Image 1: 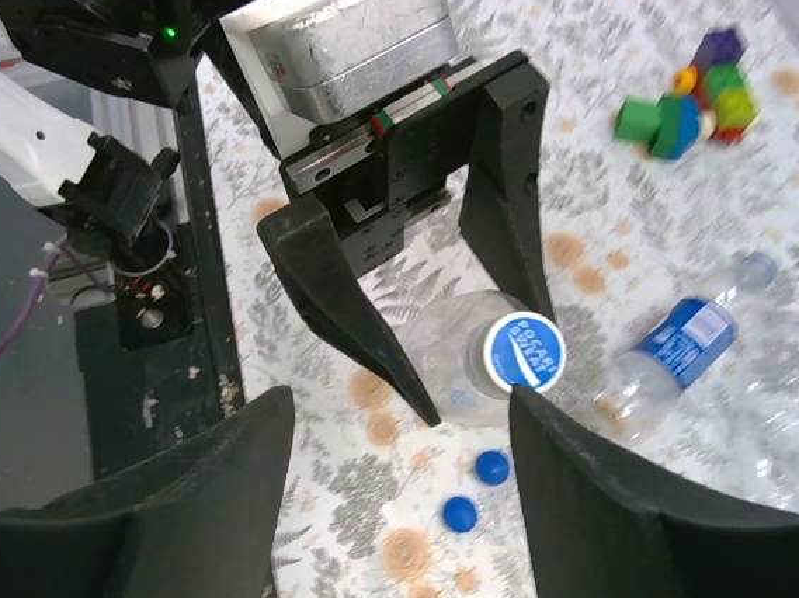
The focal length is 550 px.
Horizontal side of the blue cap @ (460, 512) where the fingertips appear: left
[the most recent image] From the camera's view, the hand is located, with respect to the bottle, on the left.
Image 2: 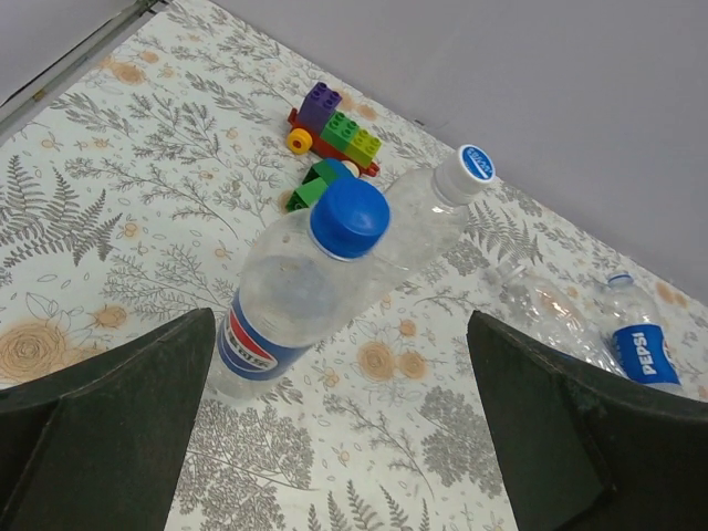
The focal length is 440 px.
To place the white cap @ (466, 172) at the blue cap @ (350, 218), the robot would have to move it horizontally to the left in the image.
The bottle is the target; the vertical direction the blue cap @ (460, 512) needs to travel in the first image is up.
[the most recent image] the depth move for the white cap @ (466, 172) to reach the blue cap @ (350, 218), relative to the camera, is closer
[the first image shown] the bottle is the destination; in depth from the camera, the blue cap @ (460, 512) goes closer
